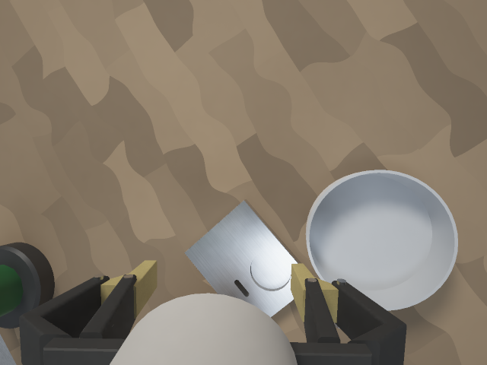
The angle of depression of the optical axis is 80 deg.
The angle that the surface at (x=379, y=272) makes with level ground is 0 deg.
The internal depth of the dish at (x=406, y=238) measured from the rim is 2.9 cm.
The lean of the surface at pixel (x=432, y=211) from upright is 4 deg.
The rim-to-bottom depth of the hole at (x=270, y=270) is 0.5 cm.
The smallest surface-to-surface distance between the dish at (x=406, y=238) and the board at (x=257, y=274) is 1.0 cm.
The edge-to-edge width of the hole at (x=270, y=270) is 3.7 cm.
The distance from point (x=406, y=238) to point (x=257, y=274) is 13.4 cm.
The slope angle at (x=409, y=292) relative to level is 88 deg.
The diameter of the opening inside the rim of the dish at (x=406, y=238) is 10.4 cm.
